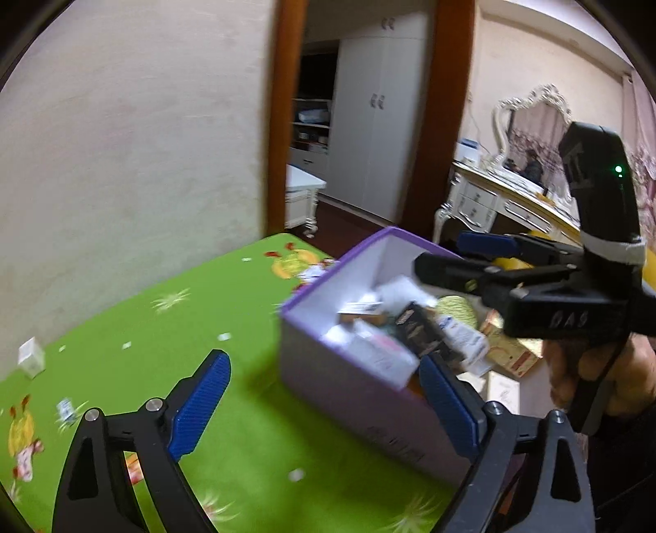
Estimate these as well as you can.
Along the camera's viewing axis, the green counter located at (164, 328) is 29 cm out.
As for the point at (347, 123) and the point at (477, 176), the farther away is the point at (347, 123).
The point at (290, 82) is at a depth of 35 cm.
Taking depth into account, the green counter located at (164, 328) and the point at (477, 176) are 171 cm apart.
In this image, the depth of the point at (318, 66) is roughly 190 cm.
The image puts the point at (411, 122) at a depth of 156 cm.
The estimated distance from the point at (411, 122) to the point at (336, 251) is 116 cm.
